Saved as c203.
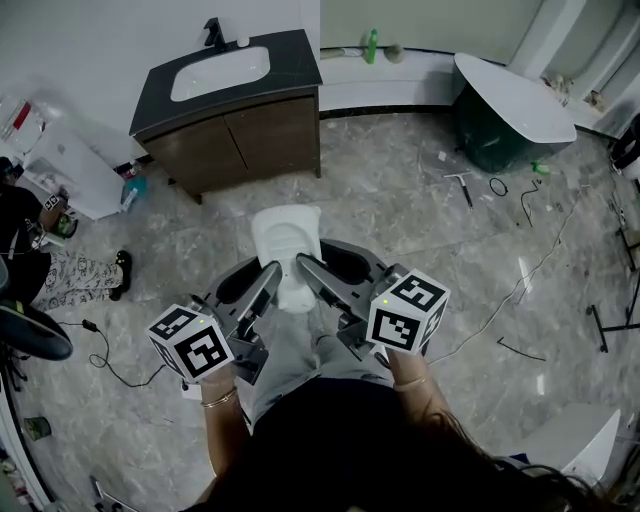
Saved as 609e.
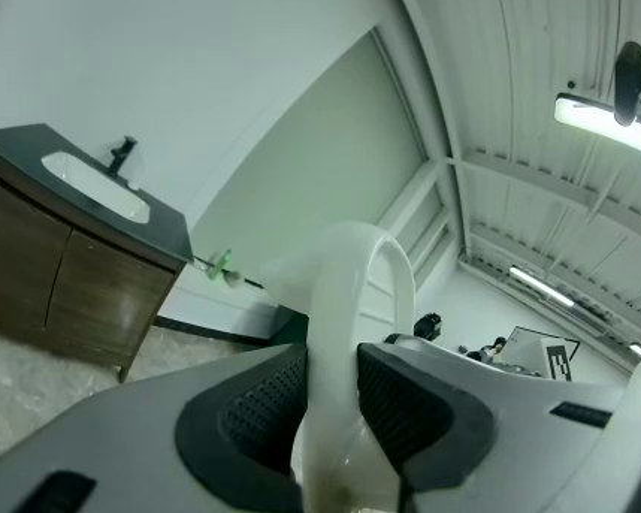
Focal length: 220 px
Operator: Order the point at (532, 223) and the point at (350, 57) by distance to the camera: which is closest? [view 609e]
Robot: The point at (350, 57), I think.
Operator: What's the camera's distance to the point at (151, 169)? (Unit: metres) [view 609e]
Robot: Estimated at 0.85 m.
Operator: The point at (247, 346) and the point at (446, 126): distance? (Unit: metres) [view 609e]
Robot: Around 2.81 m, point to point.
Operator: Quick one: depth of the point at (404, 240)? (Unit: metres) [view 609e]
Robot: That's 2.83 m.
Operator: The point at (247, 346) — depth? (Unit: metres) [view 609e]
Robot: I'd say 1.75 m.
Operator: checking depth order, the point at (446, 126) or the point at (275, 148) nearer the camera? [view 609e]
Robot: The point at (275, 148) is closest.
